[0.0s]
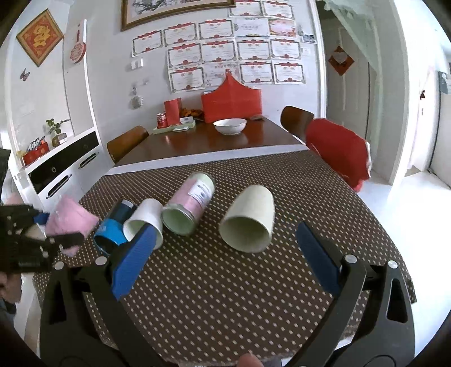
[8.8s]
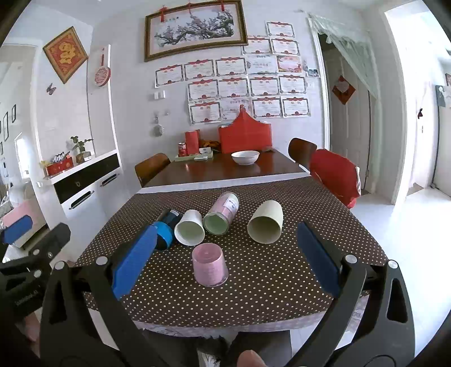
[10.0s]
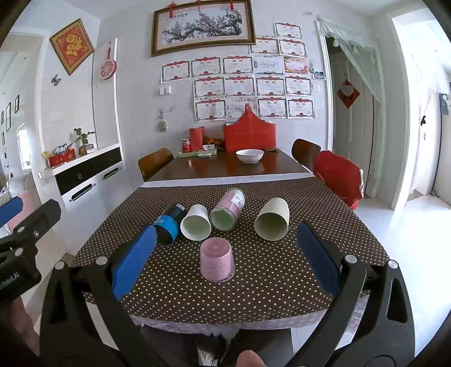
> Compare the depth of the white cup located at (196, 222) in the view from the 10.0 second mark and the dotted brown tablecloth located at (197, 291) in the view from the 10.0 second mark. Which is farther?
The white cup is the farther one.
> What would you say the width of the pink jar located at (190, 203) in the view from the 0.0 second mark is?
I'd put it at 6.4 centimeters.
